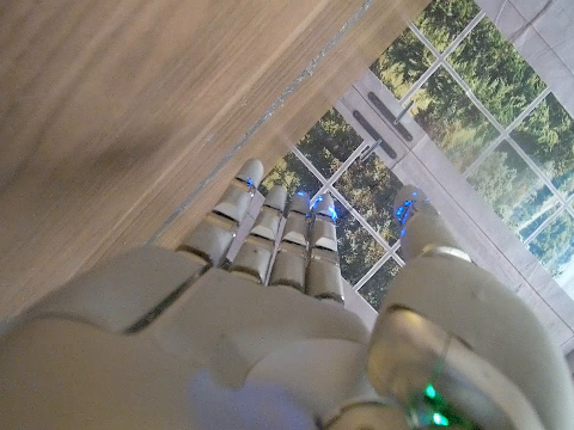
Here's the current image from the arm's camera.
depth of the point at (229,96)
In cm, please. Reply in plain English.
Looks like 23.3 cm.

Depth estimate for the point at (55,55), please. In cm, please. Reply in plain English.
Depth: 12.0 cm.

Can you tell how far the point at (543,189) is from the camera (cm)? Reply in plain English.
Around 50.4 cm.

Depth reading at the point at (487,223) (cm)? Reply in plain English.
Approximately 53.2 cm.

